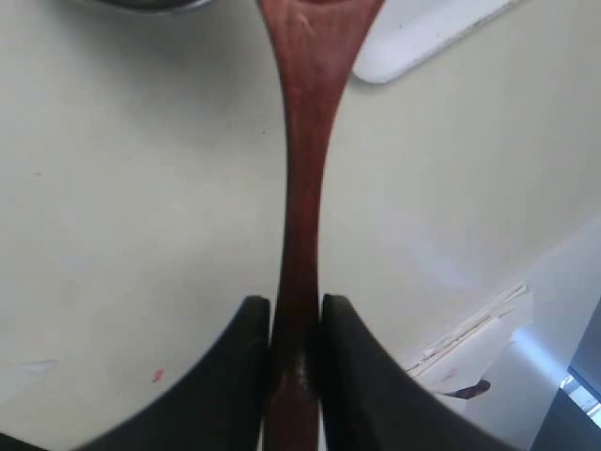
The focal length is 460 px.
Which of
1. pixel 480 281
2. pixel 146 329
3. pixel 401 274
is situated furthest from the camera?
pixel 480 281

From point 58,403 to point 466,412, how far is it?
2.389 ft

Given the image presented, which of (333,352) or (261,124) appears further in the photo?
(261,124)

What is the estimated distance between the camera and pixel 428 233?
39.7 cm

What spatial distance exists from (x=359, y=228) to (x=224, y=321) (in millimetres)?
118

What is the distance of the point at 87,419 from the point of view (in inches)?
12.38

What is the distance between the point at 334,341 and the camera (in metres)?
0.09

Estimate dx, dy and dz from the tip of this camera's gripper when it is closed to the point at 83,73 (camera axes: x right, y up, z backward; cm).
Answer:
(-8.6, 8.5, -6.6)

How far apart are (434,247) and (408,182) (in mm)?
102

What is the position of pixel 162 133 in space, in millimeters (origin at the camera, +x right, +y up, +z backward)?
(-64, 34, -219)

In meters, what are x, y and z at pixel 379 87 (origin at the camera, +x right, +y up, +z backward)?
(0.047, 0.069, -0.271)

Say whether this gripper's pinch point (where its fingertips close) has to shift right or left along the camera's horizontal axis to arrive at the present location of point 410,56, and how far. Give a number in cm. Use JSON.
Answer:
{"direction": "right", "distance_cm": 6.2}

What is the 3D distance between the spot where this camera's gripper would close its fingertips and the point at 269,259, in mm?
193

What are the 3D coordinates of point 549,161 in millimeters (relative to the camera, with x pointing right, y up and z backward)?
(231, 42, -431)

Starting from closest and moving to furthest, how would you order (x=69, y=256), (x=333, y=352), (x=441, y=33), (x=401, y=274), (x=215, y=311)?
(x=333, y=352)
(x=69, y=256)
(x=441, y=33)
(x=215, y=311)
(x=401, y=274)

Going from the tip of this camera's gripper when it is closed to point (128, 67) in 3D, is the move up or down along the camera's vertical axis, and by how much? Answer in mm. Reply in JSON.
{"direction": "up", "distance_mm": 90}

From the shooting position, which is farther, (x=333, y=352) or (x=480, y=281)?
(x=480, y=281)

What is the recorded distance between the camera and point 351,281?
380mm

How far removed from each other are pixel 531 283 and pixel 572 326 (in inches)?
13.33

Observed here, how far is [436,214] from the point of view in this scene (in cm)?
38.6

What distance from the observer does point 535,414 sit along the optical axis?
1.21 meters

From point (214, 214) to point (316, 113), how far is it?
0.588 ft

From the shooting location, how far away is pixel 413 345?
0.52 metres

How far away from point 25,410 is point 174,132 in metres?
0.20

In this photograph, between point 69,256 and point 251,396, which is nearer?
point 251,396

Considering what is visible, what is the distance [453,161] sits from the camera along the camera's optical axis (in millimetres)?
351

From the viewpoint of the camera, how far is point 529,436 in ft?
4.51
